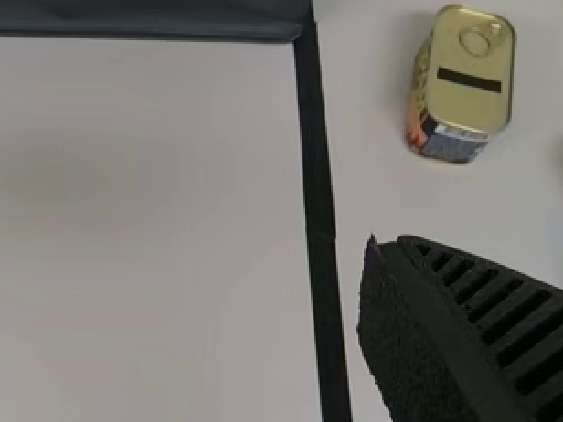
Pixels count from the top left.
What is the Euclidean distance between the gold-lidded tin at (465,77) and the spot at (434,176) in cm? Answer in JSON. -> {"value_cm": 6.9}
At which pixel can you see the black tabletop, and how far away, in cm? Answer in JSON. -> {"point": null, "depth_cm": null}
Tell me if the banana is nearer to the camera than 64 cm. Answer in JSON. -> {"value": null}
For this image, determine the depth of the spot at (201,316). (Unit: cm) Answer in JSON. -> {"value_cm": 44.7}
